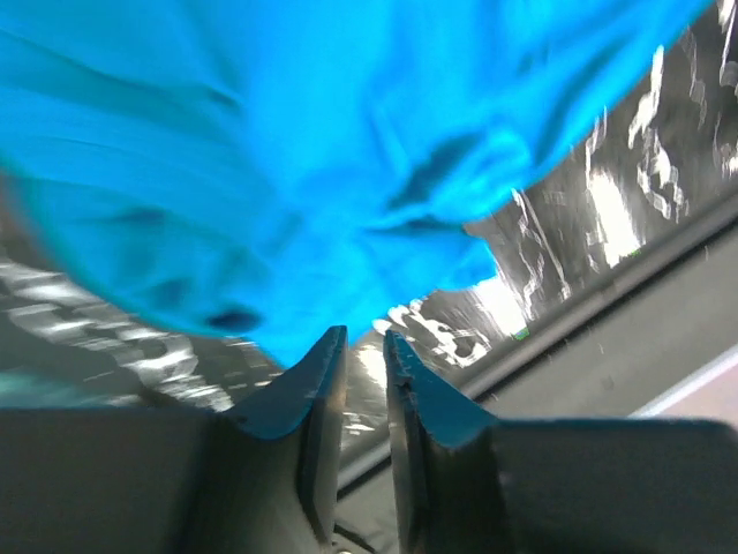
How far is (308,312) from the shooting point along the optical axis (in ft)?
0.788

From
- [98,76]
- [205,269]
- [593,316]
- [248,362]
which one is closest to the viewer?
[98,76]

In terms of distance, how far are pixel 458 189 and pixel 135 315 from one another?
6.68 inches

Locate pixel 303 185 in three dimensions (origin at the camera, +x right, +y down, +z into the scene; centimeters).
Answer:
(-3.0, -4.3, 20.0)

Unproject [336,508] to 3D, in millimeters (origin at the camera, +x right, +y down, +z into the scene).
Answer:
(-26, 170, 335)

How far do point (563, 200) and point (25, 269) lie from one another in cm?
27.1

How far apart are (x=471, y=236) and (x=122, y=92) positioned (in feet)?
0.530

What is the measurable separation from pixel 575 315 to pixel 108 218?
0.907 feet

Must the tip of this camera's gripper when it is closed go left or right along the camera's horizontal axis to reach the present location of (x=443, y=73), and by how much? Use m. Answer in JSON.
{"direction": "right", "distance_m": 0.032}

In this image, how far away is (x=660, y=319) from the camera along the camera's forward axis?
0.317 metres

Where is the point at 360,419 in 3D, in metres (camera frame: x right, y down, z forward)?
(-0.007, 0.091, 0.296)

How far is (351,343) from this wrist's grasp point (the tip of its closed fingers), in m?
0.115

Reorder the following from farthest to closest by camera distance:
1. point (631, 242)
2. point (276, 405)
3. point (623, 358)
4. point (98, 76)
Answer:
point (623, 358) > point (631, 242) > point (98, 76) > point (276, 405)

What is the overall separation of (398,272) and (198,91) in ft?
0.387

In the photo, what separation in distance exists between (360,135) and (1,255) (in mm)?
165

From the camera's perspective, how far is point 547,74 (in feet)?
0.665

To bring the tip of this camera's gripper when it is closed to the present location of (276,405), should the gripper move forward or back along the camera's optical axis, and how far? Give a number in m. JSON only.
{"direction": "back", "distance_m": 0.068}

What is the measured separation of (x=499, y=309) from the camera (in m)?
0.279

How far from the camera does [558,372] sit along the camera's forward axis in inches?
12.58

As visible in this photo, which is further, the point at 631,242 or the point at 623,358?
the point at 623,358

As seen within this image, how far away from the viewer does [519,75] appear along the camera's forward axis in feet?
0.642

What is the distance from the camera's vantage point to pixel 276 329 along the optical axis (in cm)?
24.2

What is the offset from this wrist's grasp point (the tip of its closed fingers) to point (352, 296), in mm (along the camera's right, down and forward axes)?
(-8, -12, 89)

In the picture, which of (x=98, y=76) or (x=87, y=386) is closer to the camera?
(x=98, y=76)

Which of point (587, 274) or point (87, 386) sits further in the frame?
point (587, 274)

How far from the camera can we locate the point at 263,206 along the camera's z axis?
20.5 cm

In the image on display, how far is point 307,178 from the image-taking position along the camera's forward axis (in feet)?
0.650
